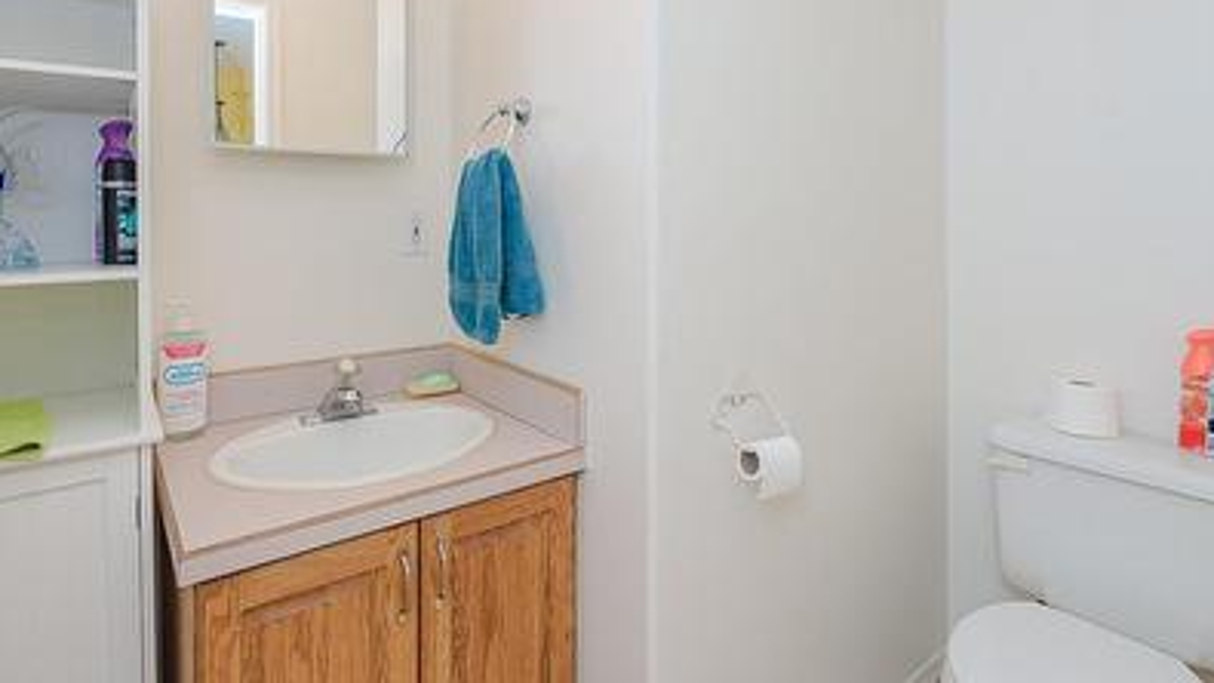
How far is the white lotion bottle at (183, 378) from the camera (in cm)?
127.6
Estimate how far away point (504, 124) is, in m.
1.42
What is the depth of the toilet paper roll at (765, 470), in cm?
113.2
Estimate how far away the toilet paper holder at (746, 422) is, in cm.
120.0
